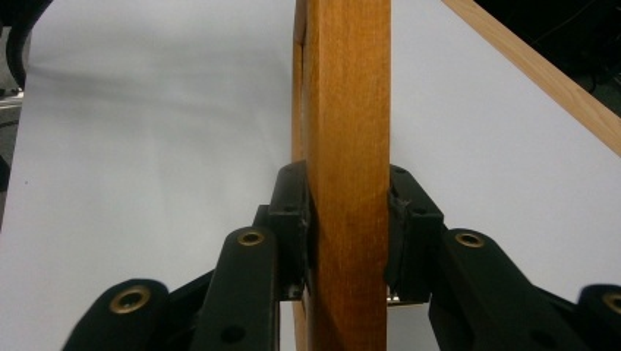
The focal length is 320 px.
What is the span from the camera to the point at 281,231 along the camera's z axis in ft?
0.247

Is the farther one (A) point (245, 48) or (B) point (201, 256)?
(A) point (245, 48)

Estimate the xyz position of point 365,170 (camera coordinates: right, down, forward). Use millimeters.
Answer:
(14, -1, 82)

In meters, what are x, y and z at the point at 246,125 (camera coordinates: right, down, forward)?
(-0.056, -0.044, 0.282)

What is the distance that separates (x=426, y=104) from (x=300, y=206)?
10.98 inches

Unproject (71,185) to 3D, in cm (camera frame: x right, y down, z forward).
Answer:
(-17.7, 0.7, 23.4)

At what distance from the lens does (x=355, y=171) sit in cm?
8.2

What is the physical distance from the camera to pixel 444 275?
0.221 feet

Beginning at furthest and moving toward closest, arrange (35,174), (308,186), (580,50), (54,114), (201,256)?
(580,50) > (54,114) > (35,174) > (201,256) > (308,186)

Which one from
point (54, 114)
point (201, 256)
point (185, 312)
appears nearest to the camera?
point (185, 312)

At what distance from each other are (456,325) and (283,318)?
14.7cm

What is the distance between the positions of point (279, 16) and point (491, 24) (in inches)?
12.12

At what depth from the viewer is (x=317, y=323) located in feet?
0.276

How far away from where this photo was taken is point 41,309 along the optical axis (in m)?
0.184

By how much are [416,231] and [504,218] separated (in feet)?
0.714

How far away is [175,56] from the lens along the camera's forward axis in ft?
1.087

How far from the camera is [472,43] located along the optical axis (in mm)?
394

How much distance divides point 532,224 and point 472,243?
22.6cm

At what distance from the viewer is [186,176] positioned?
24.7 centimetres

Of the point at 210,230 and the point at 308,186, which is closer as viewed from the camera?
the point at 308,186

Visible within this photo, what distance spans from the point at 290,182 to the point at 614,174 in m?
0.340

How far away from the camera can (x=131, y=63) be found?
0.319m

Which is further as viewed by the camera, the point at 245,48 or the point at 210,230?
the point at 245,48
